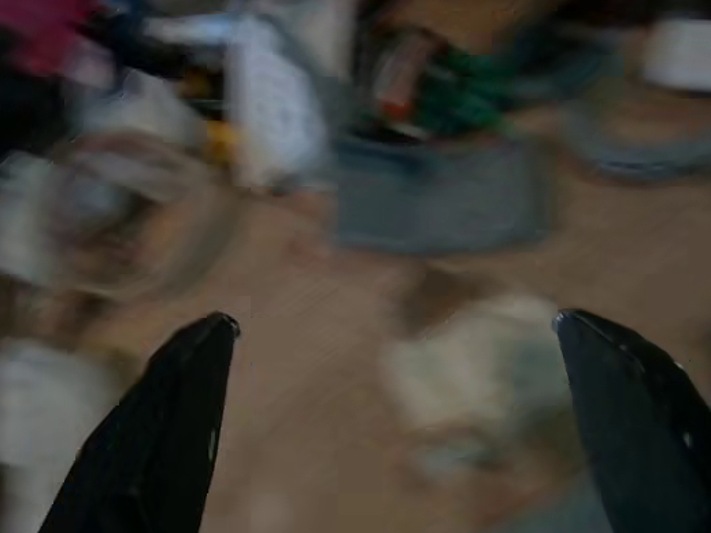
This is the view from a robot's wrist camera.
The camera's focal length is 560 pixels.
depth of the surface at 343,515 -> The depth is 189 mm.
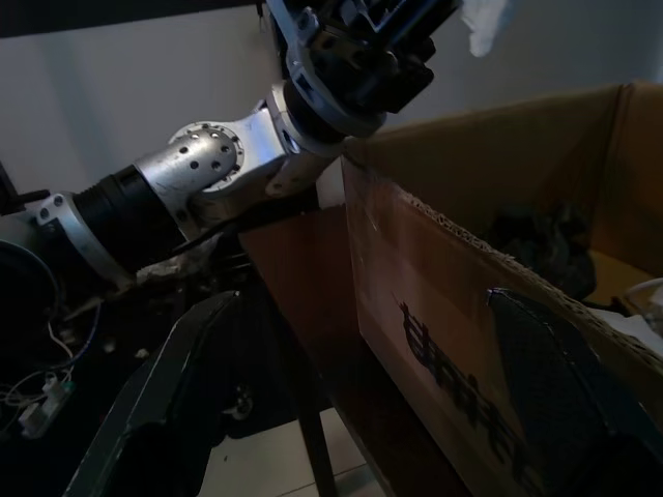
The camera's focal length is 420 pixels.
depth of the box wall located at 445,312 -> The depth is 194 mm.
